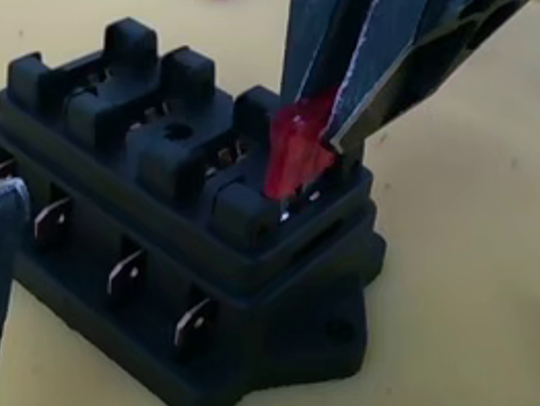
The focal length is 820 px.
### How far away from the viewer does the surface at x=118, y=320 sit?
Approx. 13.2 cm

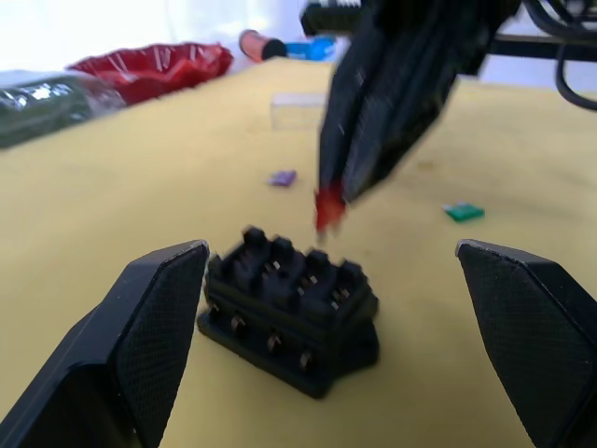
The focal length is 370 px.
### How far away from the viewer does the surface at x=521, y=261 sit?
Approx. 7.6 cm

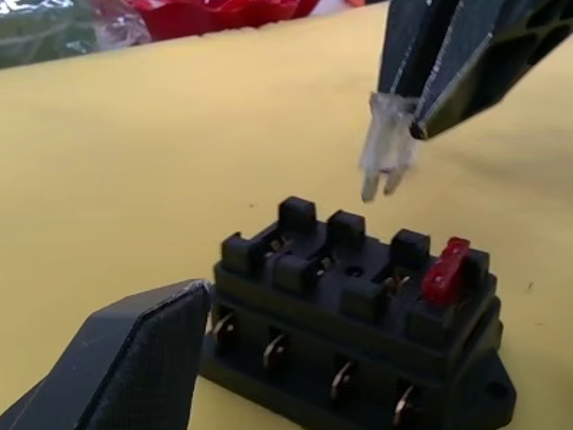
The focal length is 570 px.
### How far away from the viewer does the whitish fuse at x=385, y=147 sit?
Approx. 11.6 cm

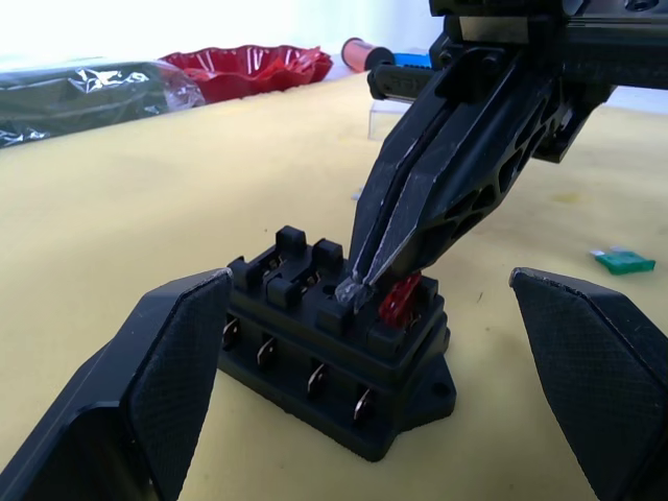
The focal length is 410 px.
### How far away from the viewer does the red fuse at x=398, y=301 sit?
Approx. 10.8 cm

